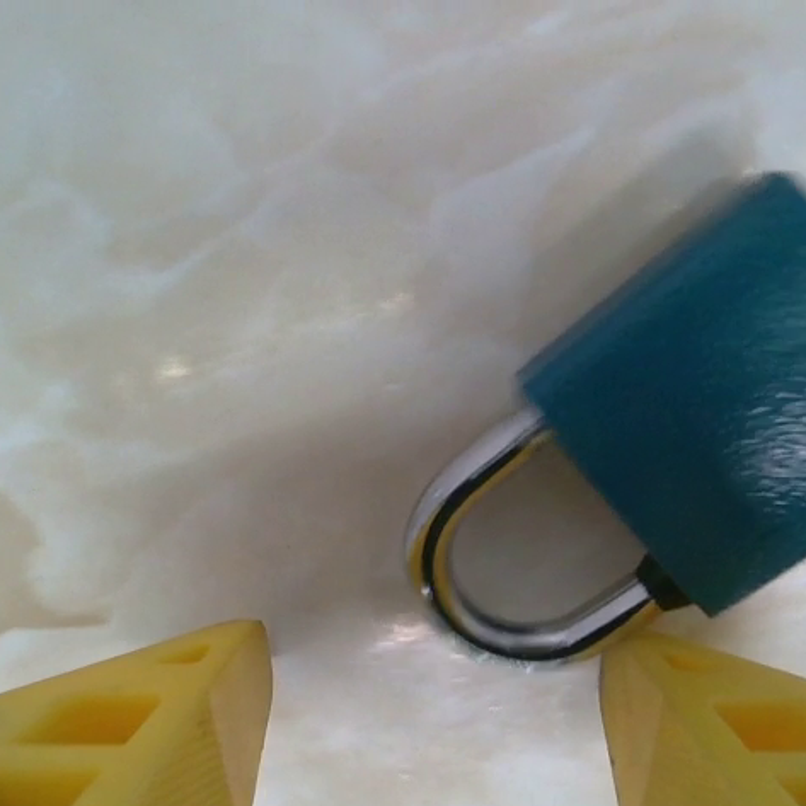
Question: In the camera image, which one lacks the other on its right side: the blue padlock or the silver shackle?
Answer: the blue padlock

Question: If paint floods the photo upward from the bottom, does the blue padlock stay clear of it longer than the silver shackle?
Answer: yes

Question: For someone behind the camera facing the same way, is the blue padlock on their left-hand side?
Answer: no

